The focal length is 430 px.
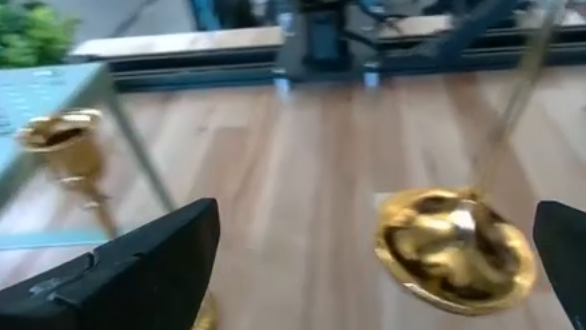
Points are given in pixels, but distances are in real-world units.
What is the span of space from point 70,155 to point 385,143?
0.288 metres

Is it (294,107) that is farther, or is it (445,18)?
(445,18)

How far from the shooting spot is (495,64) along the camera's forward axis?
1.633 ft

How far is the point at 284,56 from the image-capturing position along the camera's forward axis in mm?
545

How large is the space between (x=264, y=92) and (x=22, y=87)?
299 mm

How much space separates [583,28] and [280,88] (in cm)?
39.4

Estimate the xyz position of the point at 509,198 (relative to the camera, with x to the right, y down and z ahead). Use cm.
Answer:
(17.7, 2.8, 33.7)

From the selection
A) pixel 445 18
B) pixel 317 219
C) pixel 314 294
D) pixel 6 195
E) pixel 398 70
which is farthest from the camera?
pixel 445 18

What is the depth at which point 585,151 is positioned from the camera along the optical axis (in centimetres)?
36.5

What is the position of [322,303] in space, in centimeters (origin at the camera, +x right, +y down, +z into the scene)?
(2.0, 9.3, 29.2)

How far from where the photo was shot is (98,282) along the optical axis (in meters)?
0.068

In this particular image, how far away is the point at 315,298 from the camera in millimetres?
296

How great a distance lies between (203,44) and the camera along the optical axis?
66.6 centimetres

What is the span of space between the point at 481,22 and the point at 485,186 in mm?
222

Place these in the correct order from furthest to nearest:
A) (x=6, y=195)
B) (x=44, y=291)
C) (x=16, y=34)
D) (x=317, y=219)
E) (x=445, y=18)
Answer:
(x=445, y=18) → (x=16, y=34) → (x=317, y=219) → (x=6, y=195) → (x=44, y=291)

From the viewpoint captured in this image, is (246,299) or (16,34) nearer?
(246,299)

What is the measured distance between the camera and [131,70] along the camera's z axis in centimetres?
61.3

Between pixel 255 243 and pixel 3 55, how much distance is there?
1.052 feet

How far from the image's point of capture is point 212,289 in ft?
1.040

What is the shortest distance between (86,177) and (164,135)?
0.283 meters

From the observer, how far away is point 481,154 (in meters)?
0.384

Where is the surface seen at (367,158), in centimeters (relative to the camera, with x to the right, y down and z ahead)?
(7.1, -0.6, 40.5)

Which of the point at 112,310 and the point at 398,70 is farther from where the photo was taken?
the point at 398,70
